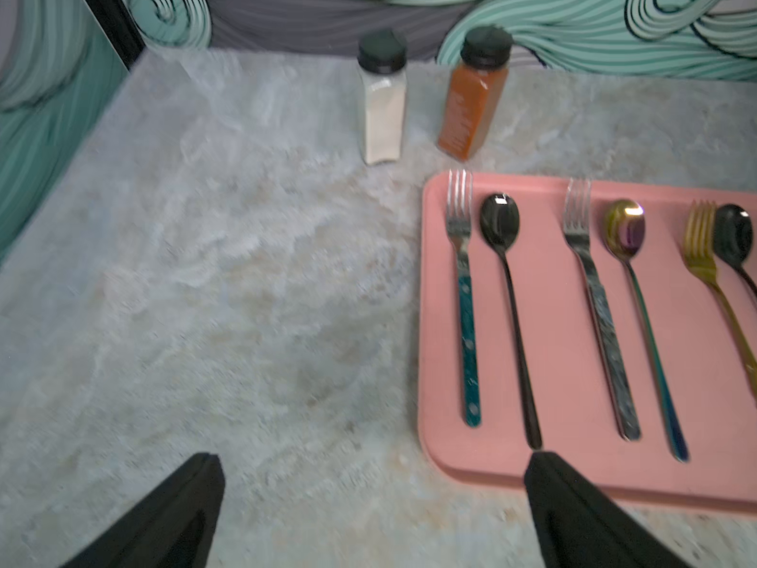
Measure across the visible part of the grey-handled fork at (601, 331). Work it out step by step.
Real size ≈ 22.6 cm
Edge pixels: (571, 179), (623, 437)
Size in the image = √((623 − 571)² + (437 − 179)²) = 263 px
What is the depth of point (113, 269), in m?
0.298
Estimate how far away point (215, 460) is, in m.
0.094
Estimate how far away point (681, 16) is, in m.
0.408
